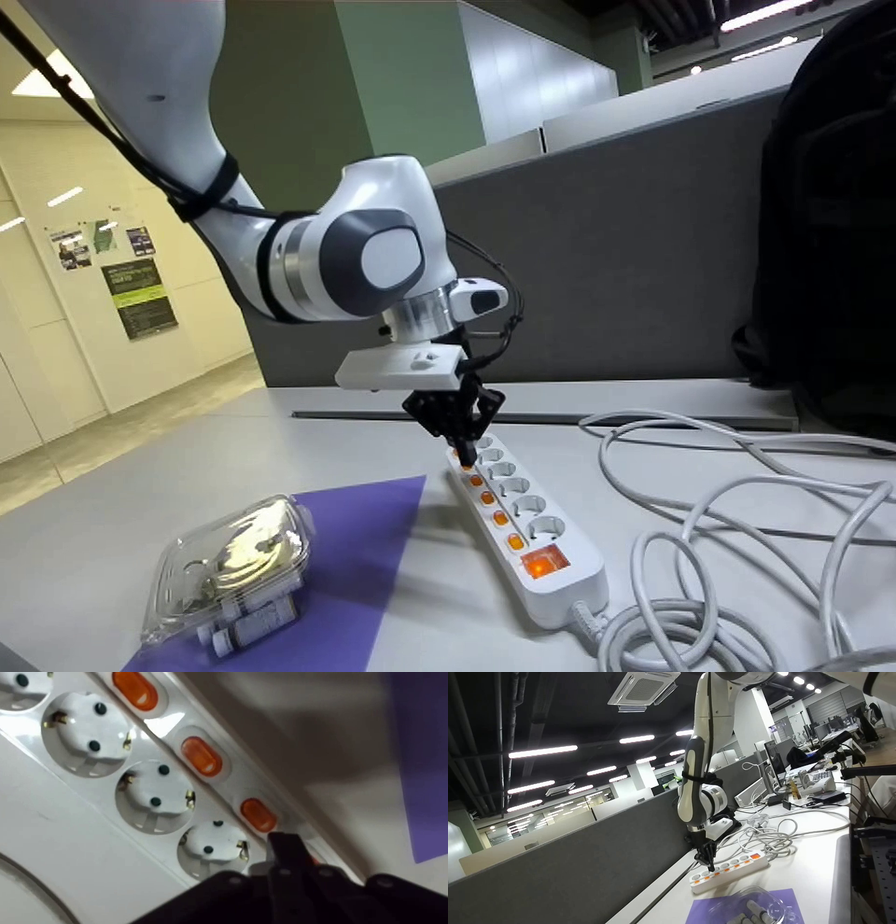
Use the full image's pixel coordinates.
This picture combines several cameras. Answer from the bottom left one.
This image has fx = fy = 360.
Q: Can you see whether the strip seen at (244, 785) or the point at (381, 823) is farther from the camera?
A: point at (381, 823)
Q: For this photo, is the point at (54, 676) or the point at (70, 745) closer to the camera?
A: point at (54, 676)
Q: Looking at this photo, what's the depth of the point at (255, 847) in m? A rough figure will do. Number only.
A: 0.19
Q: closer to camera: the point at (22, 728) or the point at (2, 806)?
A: point at (22, 728)
